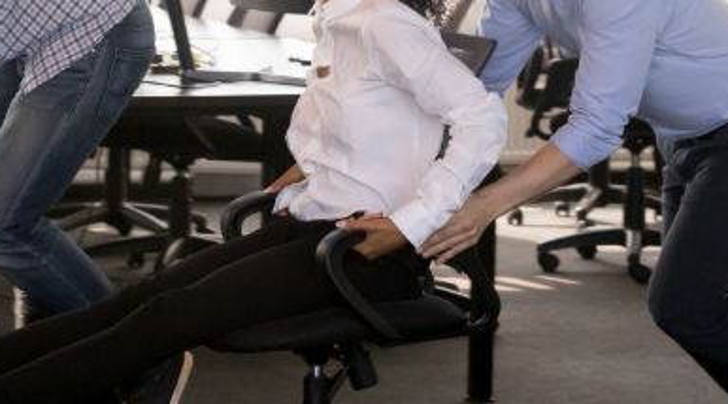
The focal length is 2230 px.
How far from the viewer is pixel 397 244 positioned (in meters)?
3.83

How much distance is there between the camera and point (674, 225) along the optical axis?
427cm

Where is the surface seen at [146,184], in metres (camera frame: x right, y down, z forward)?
(-0.77, -0.06, 7.82)

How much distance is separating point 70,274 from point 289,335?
893mm

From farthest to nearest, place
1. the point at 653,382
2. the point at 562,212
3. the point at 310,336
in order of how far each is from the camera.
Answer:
the point at 562,212, the point at 653,382, the point at 310,336

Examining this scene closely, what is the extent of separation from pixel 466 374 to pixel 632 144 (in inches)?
70.2

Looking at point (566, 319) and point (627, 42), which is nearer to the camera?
point (627, 42)

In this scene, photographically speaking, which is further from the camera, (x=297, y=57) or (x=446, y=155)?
(x=297, y=57)

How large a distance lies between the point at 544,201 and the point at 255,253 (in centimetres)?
469

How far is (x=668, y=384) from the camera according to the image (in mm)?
5600

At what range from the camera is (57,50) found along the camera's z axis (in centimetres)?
446

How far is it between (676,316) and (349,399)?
131 cm

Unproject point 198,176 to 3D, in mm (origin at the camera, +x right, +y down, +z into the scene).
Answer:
(-630, -97, 8503)

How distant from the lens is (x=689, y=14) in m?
4.13

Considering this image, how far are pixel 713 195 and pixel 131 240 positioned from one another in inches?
119

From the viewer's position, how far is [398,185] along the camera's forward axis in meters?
3.95

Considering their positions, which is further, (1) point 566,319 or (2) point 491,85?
(1) point 566,319

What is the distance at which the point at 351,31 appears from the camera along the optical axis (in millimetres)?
4013

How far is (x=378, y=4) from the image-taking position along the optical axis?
4003 millimetres

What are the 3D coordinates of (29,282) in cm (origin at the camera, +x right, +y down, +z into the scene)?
(-68, 17, 453)

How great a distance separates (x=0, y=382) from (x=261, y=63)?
2480 millimetres

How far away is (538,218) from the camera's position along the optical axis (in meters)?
8.22

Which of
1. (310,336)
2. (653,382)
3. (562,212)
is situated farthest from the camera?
(562,212)
